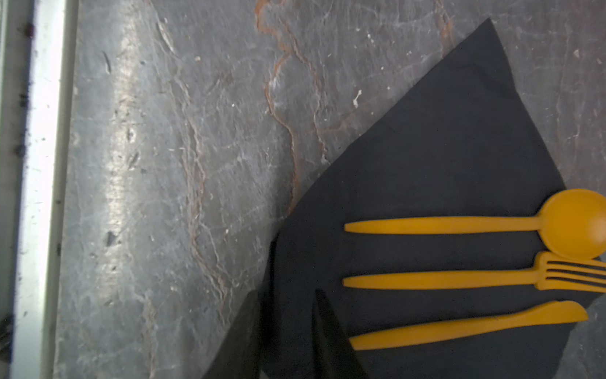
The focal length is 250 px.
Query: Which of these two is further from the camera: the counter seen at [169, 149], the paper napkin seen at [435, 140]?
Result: The paper napkin.
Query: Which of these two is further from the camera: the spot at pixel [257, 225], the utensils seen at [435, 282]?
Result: The utensils seen at [435, 282].
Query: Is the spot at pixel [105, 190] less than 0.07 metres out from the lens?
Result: No.
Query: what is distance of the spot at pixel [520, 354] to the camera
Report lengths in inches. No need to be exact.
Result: Roughly 7 inches.
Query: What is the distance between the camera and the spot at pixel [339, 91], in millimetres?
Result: Roughly 116 millimetres.
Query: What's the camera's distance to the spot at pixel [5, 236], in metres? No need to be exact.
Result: Roughly 0.08 metres.
